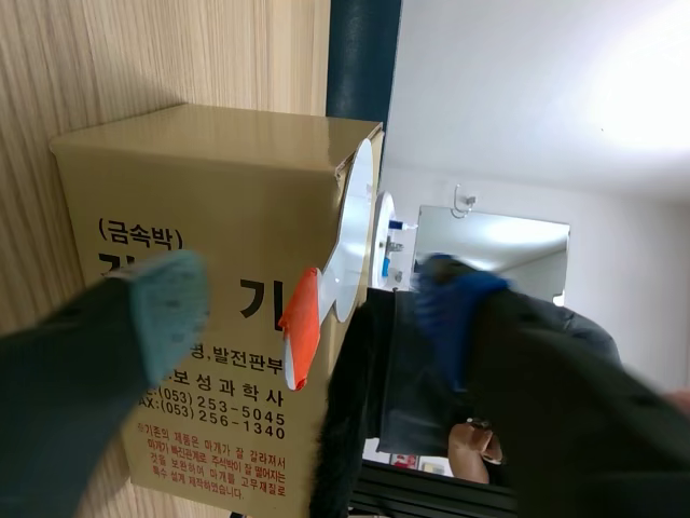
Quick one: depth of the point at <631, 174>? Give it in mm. 2282 millimeters, roughly.
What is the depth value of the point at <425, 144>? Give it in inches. 93.6 inches.
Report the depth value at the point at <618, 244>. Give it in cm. It's about 255.4 centimeters away.
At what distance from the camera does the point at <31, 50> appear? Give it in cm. It's about 13.1 centimeters away.
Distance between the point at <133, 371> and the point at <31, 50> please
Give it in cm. ~11.1 centimeters
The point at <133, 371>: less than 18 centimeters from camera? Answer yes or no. yes
